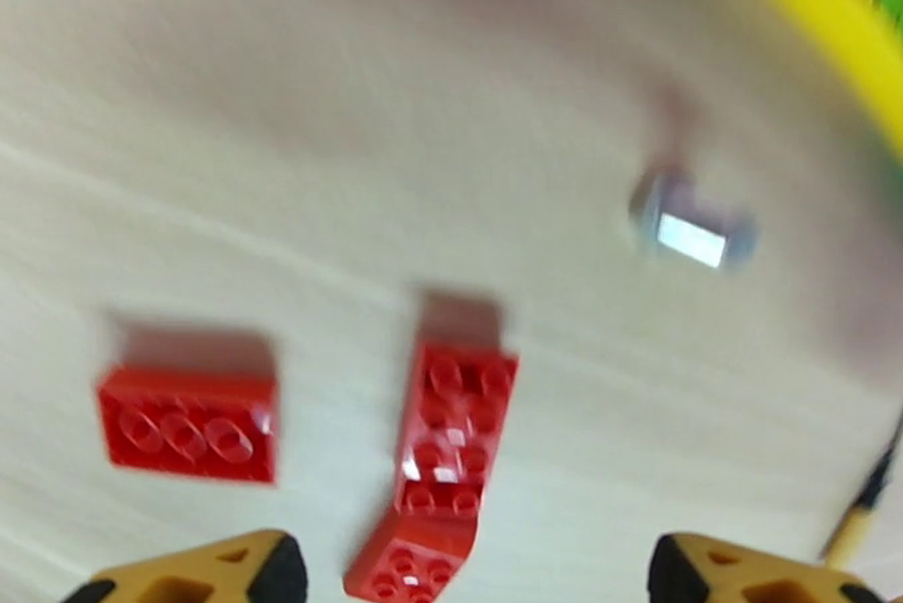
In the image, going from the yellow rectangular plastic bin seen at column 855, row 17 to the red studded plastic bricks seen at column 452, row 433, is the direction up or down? down
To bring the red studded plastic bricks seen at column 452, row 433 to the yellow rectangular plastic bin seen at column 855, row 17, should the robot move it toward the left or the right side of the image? right
